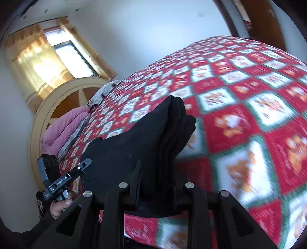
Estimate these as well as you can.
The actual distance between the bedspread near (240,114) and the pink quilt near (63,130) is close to 102 cm.
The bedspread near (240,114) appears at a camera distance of 17 cm.
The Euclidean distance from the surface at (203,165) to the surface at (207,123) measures 9 cm.
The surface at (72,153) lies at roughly 59 cm from the camera.
